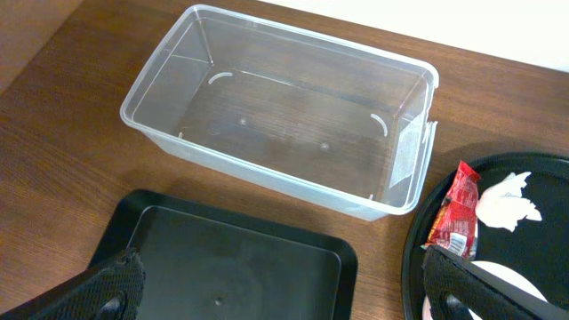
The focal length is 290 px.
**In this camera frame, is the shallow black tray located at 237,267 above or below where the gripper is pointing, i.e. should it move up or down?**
Down

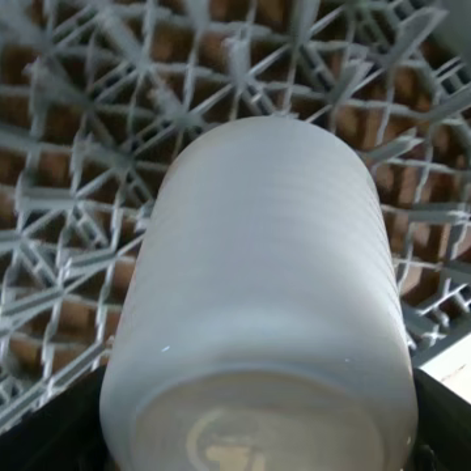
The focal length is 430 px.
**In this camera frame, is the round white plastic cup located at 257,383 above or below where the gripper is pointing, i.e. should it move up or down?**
Up

